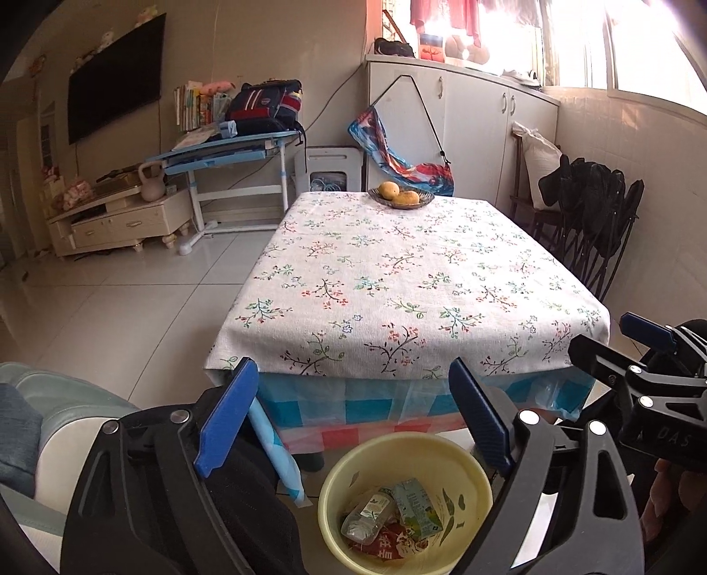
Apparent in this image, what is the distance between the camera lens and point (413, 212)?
1.793 ft

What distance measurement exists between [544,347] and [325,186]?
1.349 metres

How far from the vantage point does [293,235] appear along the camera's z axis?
0.430 meters

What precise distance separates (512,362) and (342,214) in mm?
402

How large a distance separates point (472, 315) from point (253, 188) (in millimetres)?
1448

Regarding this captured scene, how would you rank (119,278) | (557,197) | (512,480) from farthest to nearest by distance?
(119,278)
(557,197)
(512,480)

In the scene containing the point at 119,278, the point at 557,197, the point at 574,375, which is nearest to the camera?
the point at 574,375

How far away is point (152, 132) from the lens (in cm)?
127.3

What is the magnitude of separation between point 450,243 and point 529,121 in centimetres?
143.5

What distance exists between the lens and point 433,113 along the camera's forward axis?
1154 mm

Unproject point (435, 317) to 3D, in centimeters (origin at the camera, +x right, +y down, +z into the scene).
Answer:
(8.3, 3.0, 26.4)

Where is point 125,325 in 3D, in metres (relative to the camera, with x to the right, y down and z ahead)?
(-0.936, 0.159, 0.830)

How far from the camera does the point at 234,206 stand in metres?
1.610

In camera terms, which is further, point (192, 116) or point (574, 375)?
point (192, 116)

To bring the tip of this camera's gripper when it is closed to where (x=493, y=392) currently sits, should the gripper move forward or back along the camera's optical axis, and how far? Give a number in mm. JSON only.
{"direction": "back", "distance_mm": 49}

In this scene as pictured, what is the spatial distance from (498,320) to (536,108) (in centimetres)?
164.3

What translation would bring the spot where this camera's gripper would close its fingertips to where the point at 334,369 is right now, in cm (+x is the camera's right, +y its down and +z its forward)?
(-1.6, 4.2, 11.8)

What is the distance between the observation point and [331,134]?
4.644 ft

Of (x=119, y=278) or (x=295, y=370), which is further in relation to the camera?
(x=119, y=278)

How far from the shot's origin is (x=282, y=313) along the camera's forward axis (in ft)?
0.873

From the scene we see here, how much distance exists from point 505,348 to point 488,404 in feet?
0.661

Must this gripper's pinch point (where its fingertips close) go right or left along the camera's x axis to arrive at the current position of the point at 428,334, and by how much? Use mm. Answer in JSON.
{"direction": "right", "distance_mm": 72}

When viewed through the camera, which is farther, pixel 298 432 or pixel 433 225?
pixel 433 225

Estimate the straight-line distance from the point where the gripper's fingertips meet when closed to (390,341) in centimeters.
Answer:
11.9

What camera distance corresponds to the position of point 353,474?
13.39 inches

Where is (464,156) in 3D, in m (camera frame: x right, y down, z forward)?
(0.615, -0.719, 1.284)

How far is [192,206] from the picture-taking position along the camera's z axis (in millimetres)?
1448
